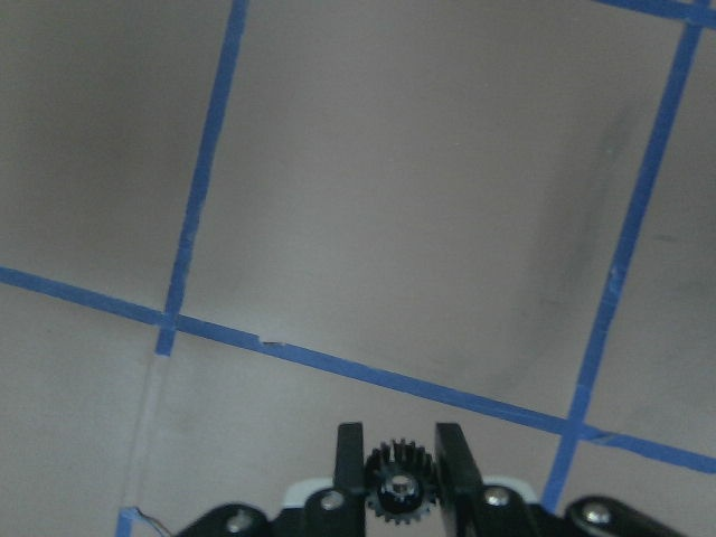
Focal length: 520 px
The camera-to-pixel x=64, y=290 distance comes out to 12 in.
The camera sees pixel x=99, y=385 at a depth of 13 in.
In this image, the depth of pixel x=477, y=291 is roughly 12 in.
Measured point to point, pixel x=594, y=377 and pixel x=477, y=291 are 3 in apart.
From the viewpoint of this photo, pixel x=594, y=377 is 12 in away.
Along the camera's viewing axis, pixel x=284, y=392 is 12 in out.
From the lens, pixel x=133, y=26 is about 12 in away.
